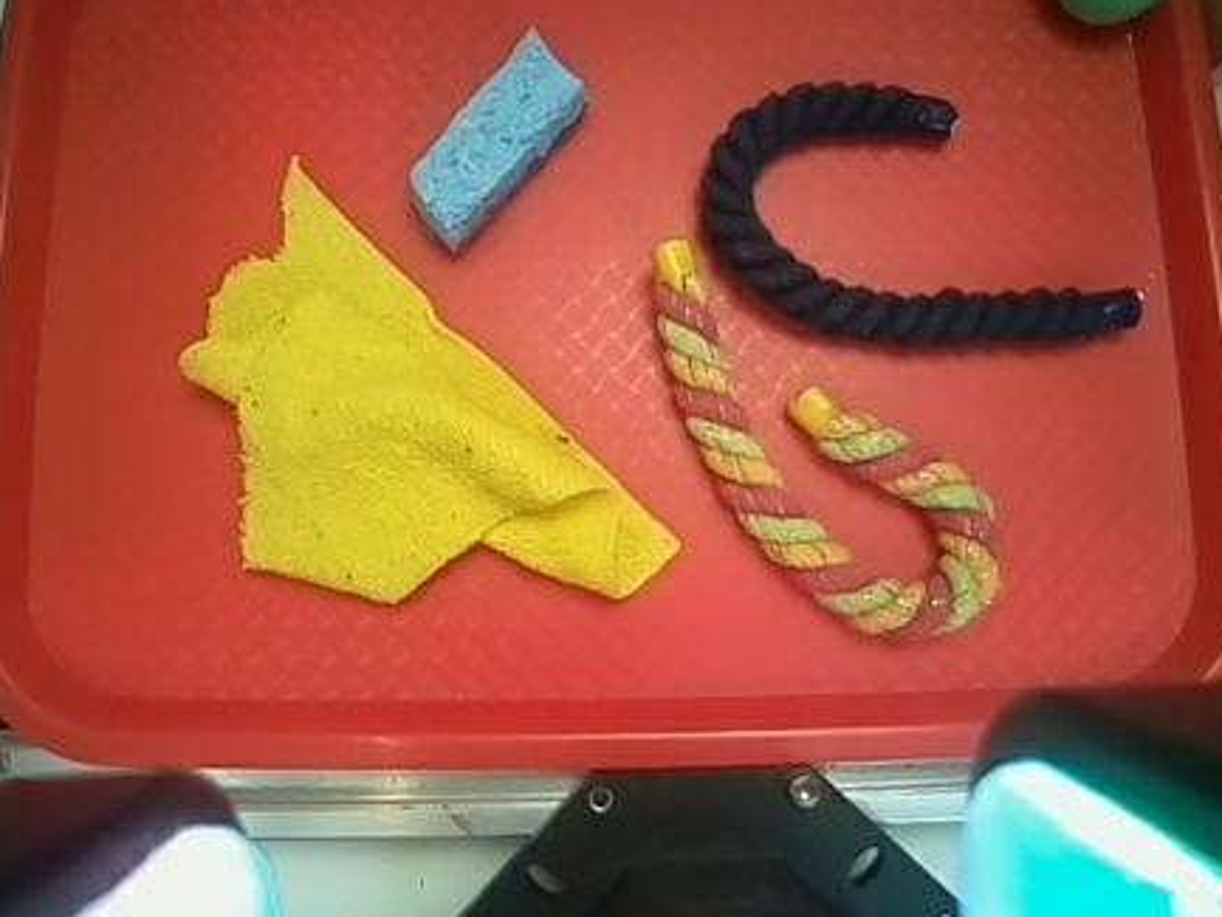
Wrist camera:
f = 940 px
(1) Is the arm more likely to bump nearby things while moving the blue sponge than while moving the red tray located at x=616, y=695?
Solution: no
(2) Turning the camera which way, right or left, would succeed in moving the crumpled yellow cloth located at x=396, y=427 toward the centre of the frame?
Solution: left
(3) If the blue sponge and the red tray located at x=616, y=695 were moved into a crowded drawer, which would need the larger clear patch, the red tray located at x=616, y=695 or the blue sponge?
Solution: the red tray
(4) Which side of the frame, left or right, holds the crumpled yellow cloth located at x=396, y=427?
Solution: left
